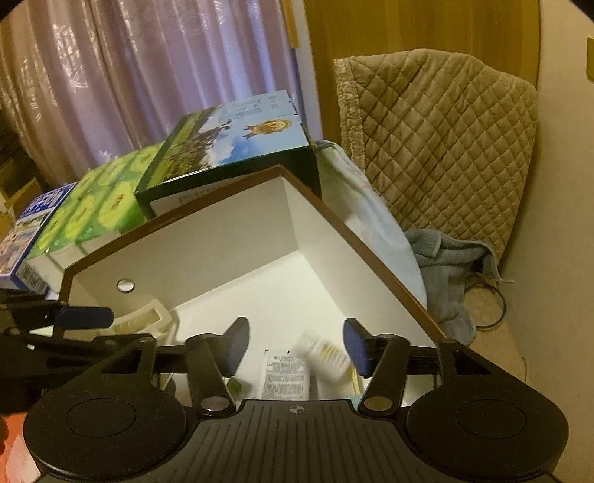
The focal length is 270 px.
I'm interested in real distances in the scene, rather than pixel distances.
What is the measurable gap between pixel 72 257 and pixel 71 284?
13.9 cm

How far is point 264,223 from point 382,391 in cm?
23.8

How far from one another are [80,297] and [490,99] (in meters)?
0.647

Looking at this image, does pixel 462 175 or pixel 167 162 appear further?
pixel 462 175

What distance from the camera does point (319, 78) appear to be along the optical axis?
0.389 m

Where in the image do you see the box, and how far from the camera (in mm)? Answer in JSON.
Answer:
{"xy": [223, 253], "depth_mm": 285}

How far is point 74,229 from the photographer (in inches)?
11.85

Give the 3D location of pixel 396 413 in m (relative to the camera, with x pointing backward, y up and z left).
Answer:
(-0.055, -0.036, -0.023)

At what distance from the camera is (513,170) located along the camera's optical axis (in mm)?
408

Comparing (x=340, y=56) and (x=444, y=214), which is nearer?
(x=340, y=56)

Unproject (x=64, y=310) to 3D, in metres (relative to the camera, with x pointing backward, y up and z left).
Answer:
(-0.148, -0.038, 0.169)

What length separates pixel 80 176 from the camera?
1281mm

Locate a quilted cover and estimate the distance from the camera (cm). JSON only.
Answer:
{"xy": [446, 130], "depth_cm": 38.6}

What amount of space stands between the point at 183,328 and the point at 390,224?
10.66 inches

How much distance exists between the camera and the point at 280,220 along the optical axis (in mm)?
290

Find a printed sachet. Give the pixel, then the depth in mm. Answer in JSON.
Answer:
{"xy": [286, 375], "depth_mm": 219}

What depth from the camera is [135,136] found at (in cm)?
110.9

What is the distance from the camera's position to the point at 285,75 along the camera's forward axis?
1.037m

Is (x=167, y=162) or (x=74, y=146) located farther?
(x=74, y=146)

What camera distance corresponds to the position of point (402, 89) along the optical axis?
0.355 m

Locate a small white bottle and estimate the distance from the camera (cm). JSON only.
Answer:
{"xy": [327, 357], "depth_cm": 23.7}
